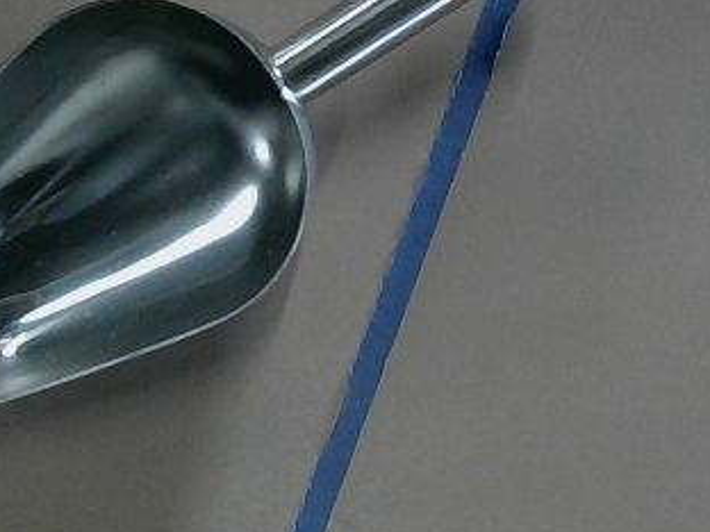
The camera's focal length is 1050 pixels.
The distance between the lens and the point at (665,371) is 33.8 centimetres.
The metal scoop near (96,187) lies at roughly 31.0 centimetres from the camera.
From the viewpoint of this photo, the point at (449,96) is 33.0 centimetres away.
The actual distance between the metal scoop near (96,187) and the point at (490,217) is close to 12.1 centimetres.
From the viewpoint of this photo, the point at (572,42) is 32.6 centimetres away.
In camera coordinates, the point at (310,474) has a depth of 34.8 centimetres.
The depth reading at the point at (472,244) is 33.6 centimetres.
